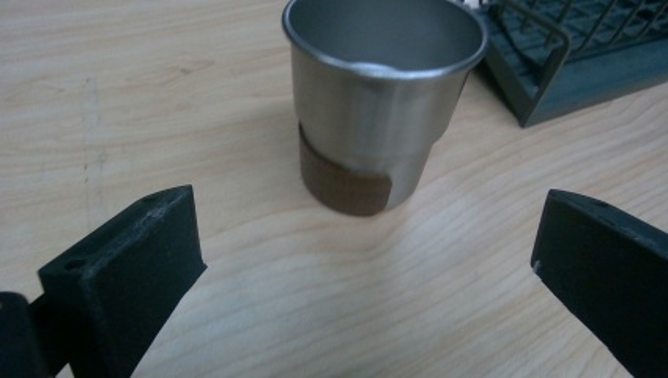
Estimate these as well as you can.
The z-distance from the camera to the steel cup located at 382,95 is 11.2 centimetres.
Taking depth into account, the steel cup located at 382,95 and the surface at 560,358 are 12.6 centimetres apart.
The estimated distance from the surface at 95,205 to the surface at 402,301 is 15.8 centimetres.
The camera sees the surface at 402,301 at a depth of 14.9 centimetres.
The depth of the surface at 371,46 is 17.4 centimetres.
Along the camera's viewing axis, the surface at 248,344 is 13.5 centimetres out.
In the real scene, the surface at 87,76 and the surface at 371,46 are separated by 20.2 centimetres, point to point.
Depth-wise, of the surface at 560,358 and the surface at 218,194, the nearer is the surface at 560,358.
